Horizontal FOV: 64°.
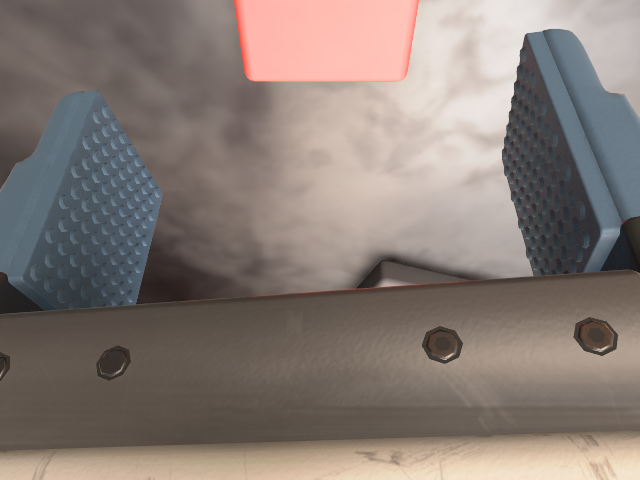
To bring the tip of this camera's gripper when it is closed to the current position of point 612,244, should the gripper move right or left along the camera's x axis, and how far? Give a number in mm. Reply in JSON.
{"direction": "right", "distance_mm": 47}

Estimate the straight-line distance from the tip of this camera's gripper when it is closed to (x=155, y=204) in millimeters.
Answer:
51

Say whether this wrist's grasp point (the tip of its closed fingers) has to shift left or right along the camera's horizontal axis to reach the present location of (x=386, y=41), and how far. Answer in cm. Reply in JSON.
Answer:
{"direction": "right", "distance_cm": 2.4}

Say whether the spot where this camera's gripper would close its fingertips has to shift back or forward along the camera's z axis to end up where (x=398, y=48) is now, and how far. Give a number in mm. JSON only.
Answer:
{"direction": "forward", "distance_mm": 47}

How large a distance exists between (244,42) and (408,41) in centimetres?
5.6

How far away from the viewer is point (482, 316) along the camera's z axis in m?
0.064

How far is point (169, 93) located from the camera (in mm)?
202

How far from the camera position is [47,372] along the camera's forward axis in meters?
0.069

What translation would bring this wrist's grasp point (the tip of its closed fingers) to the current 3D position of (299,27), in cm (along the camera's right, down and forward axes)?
(-0.5, -4.2, 4.1)

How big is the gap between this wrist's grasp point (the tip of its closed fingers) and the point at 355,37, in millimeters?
61

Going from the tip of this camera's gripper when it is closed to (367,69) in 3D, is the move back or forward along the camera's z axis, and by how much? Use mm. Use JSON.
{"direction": "forward", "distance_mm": 54}

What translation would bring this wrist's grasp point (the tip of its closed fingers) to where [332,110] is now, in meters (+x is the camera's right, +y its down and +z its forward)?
(0.007, -0.024, 0.080)

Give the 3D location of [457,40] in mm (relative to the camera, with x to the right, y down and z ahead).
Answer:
(49, -71, 182)

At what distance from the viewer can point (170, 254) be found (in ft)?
0.969

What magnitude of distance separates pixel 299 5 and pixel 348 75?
0.031 m

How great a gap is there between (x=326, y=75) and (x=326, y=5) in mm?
27

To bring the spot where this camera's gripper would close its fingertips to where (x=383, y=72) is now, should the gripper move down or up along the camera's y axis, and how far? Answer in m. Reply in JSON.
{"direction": "up", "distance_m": 0.031}

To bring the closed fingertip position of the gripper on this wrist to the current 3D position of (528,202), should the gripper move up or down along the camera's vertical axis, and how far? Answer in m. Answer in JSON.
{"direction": "down", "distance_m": 0.020}

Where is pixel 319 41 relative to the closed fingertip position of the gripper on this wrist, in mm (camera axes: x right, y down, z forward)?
(1, -39, 45)

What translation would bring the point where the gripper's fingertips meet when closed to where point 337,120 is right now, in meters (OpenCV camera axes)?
(0.009, -0.021, 0.084)
